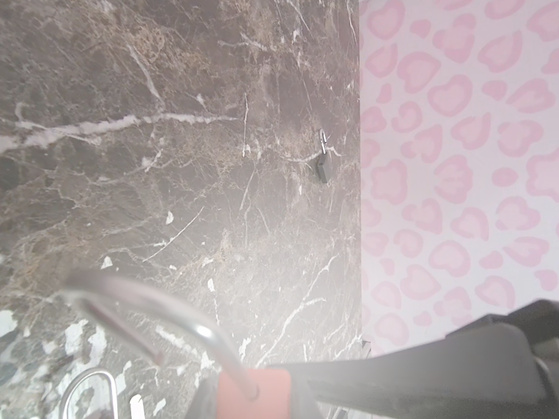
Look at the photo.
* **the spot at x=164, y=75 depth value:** 21 cm
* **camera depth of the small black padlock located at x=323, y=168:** 45 cm
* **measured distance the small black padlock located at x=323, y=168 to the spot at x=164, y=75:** 28 cm
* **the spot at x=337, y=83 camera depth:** 53 cm
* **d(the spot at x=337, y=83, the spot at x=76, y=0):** 43 cm
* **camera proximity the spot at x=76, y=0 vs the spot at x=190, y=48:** the spot at x=76, y=0
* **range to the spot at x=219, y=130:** 26 cm
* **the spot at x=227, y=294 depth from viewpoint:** 27 cm
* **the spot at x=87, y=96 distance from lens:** 16 cm
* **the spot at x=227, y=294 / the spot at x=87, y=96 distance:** 18 cm
